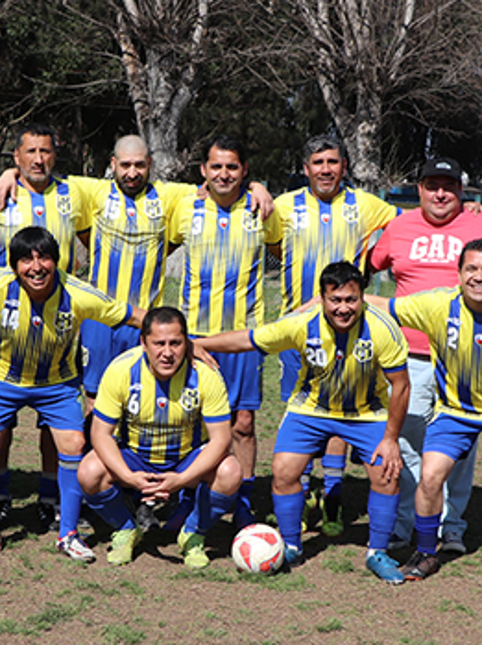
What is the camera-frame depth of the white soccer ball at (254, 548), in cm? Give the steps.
Edge pixels: (231, 548), (284, 548)
Real size across the line of sight ≈ 28.1 cm
Size in pixels = 284 - 231 = 53 px
Focal length ≈ 930 px
Distance = focal length × real size / size in pixels = 930 × 28.1 / 53 = 493.1 cm
